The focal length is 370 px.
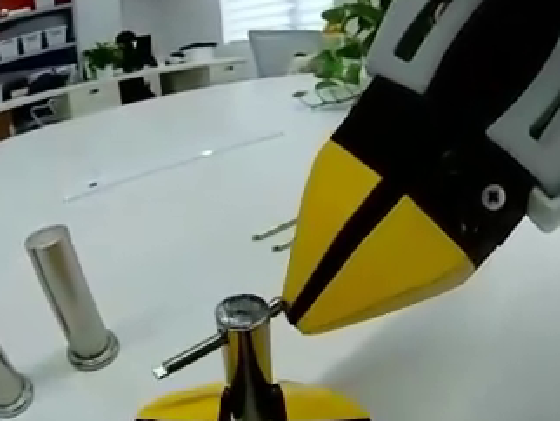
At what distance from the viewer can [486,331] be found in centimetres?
15.6

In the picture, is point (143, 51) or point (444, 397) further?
point (143, 51)

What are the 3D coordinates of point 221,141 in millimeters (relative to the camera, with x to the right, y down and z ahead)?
(-74, -89, 468)

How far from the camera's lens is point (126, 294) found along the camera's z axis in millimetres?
192

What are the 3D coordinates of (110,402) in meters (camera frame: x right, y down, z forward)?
(-0.068, 0.079, 0.125)

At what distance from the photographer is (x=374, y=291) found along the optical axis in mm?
82

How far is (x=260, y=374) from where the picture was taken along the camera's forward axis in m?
0.094

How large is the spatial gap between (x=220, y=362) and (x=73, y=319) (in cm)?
6.6

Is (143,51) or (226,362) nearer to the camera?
(226,362)

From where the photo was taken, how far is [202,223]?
0.268 meters

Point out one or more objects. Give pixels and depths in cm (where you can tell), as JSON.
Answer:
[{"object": "cotter pin", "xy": [186, 359]}, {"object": "upright metal pin", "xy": [247, 343], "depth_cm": 8.8}]

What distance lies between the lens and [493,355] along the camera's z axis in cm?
14.2

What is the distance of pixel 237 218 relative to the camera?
273 millimetres

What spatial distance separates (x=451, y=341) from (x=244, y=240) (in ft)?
0.472

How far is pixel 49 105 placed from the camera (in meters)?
3.352

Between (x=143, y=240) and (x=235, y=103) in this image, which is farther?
(x=235, y=103)

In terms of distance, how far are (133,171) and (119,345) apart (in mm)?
269

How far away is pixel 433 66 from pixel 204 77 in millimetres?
3318
